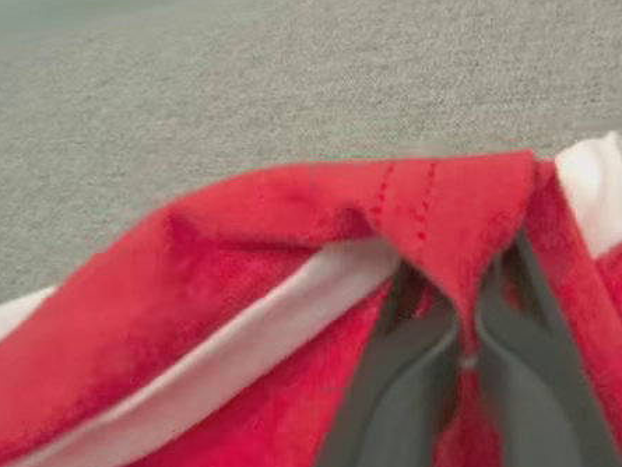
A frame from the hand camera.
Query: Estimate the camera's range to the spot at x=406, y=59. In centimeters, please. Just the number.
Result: 18.0
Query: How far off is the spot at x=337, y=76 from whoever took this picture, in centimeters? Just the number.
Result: 19.0
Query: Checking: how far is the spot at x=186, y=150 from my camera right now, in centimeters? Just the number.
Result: 19.9
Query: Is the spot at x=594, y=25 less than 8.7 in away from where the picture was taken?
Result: yes
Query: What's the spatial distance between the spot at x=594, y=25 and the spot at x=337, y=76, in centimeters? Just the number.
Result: 7.1
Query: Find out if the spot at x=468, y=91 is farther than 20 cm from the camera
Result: no
